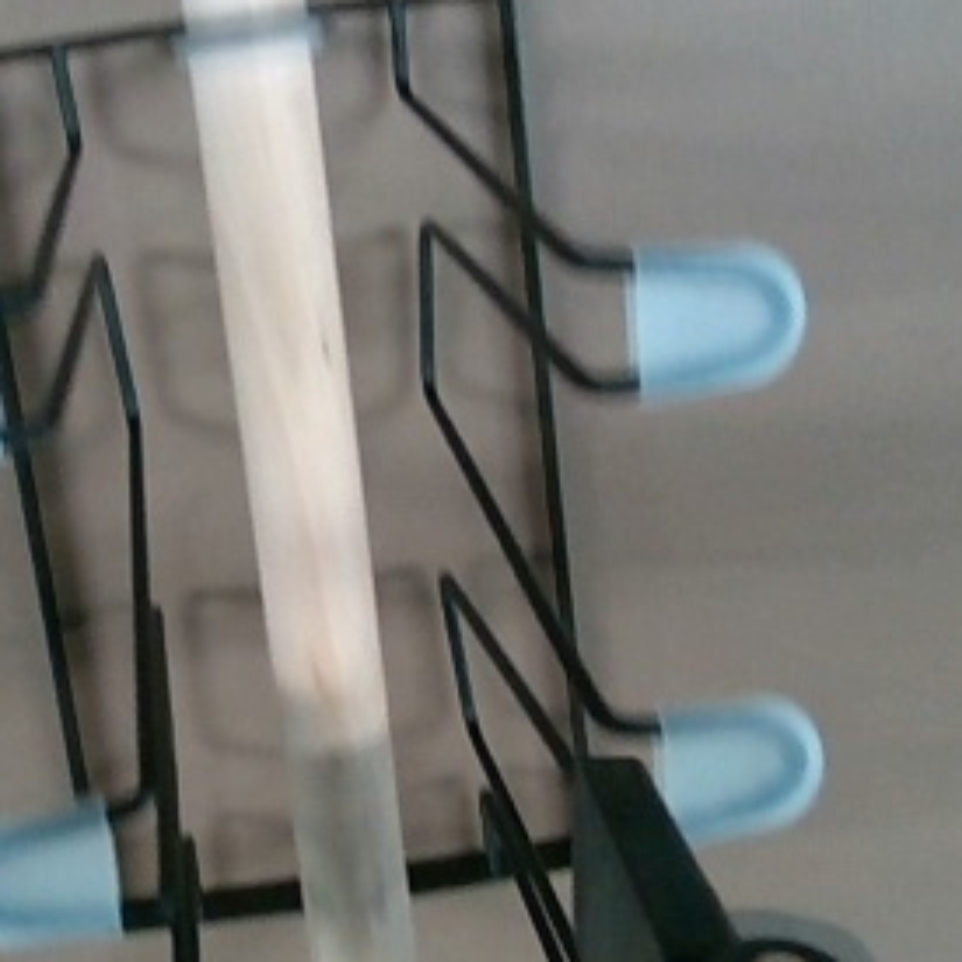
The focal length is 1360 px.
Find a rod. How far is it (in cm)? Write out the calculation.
Pixel: (306, 519)
Opposite edges: (248, 500), (363, 488)
Size in the image = sqrt((363 - 248)**2 + (500 - 488)**2) = 116 px
True size ~ 1.4 cm
Distance from the camera = focal length * true size / size in the image = 1360 * 1.4 / 116 = 16.4 cm
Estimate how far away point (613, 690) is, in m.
0.352
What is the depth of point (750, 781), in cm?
19.6
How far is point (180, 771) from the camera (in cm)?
35.1
